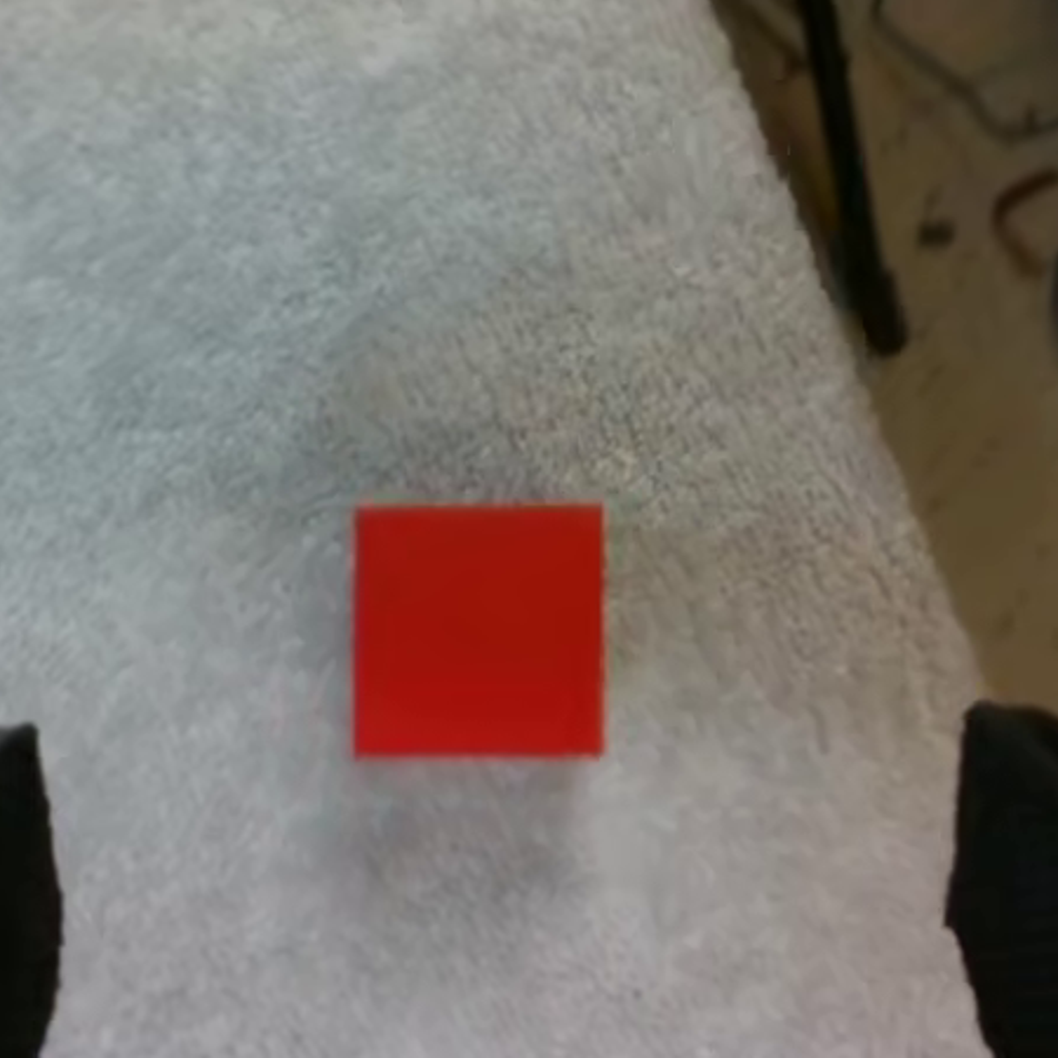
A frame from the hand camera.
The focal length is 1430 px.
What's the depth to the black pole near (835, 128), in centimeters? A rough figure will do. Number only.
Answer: 93
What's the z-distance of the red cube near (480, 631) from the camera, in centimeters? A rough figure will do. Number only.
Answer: 22
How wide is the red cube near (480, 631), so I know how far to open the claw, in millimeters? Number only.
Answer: 39
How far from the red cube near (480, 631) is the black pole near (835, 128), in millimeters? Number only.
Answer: 794
